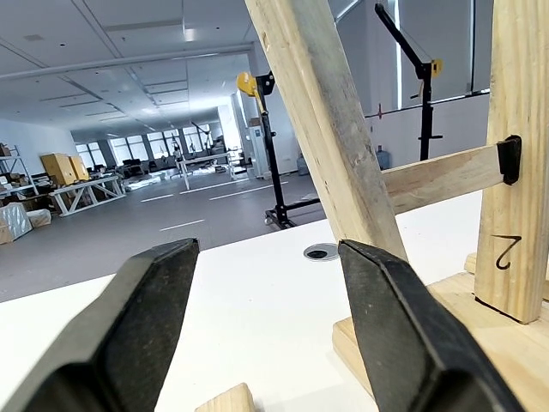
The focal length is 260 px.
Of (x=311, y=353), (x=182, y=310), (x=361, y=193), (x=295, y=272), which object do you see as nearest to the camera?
(x=182, y=310)

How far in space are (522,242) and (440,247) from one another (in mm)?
178

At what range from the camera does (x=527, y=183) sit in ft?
0.533

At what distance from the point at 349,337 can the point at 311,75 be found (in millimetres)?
165

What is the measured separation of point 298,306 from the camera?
0.274 m

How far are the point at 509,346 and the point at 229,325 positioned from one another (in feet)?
0.720

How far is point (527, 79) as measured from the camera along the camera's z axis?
15.5cm

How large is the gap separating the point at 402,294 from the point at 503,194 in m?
0.174

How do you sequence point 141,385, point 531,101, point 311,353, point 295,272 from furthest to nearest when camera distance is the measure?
1. point 295,272
2. point 311,353
3. point 531,101
4. point 141,385

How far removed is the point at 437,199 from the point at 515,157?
6.7cm

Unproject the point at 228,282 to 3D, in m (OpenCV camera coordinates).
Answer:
(-0.061, 0.077, 0.346)

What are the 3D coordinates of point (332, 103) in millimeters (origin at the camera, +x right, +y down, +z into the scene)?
(24, -50, 108)

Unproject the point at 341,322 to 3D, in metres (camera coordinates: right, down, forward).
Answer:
(0.053, 0.076, 0.204)

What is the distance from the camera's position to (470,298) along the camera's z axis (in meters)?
0.204

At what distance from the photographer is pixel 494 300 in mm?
188

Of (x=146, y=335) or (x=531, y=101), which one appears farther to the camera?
(x=531, y=101)

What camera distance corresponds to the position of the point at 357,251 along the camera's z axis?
83 mm

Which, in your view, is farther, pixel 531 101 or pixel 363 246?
pixel 531 101

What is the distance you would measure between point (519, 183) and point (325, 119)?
5.83 inches

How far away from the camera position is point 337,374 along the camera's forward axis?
0.192 m

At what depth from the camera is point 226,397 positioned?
165 millimetres

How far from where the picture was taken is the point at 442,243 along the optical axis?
0.345 metres

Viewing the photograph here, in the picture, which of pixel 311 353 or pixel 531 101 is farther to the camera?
pixel 311 353
